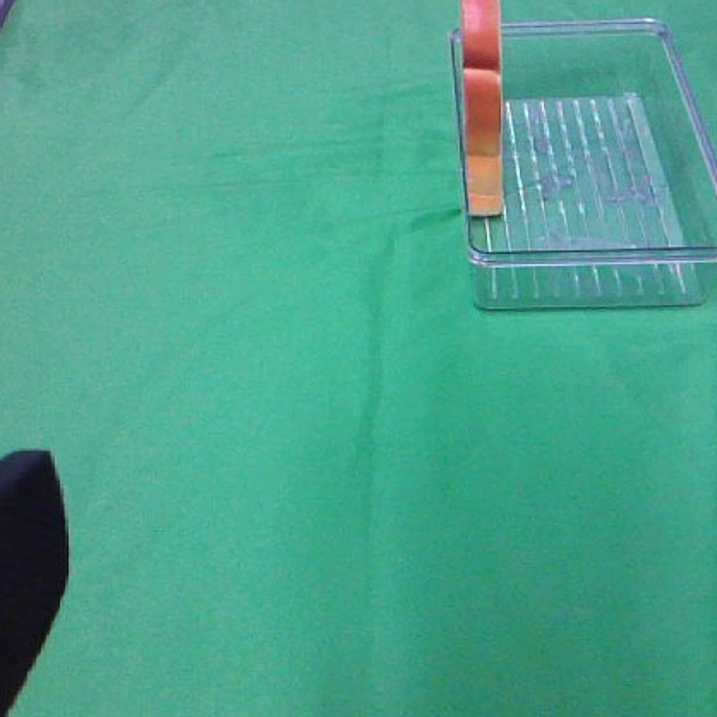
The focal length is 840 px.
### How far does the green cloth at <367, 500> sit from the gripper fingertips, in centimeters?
27.1 centimeters

